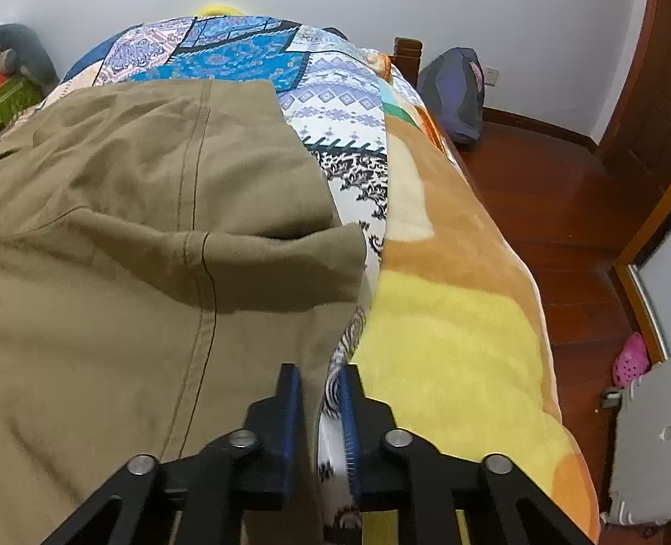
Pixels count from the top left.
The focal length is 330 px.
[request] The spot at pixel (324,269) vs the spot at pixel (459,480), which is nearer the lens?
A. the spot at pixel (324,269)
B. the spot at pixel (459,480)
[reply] B
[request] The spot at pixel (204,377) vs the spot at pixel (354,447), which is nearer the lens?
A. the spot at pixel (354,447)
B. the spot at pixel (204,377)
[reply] A
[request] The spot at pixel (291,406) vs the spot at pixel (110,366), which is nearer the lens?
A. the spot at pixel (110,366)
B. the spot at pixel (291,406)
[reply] B
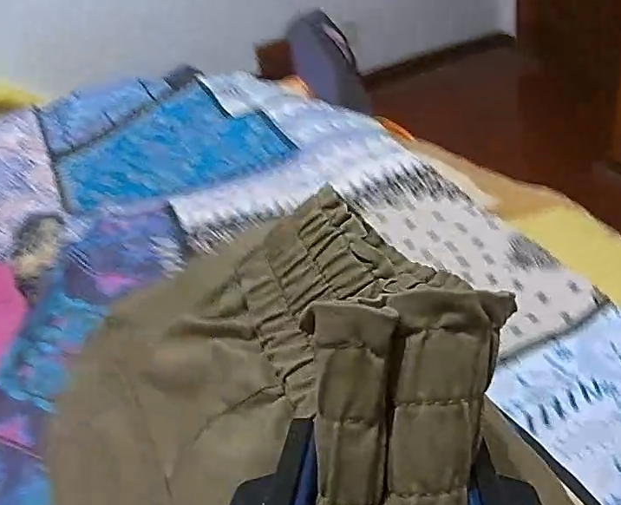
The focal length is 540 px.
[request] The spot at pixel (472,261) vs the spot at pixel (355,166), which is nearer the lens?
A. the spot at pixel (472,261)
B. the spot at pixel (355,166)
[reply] A
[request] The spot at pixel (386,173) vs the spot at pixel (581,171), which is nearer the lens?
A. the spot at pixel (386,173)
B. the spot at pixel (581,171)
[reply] A
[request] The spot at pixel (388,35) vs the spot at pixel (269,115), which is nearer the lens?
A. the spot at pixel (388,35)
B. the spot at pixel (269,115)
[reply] B
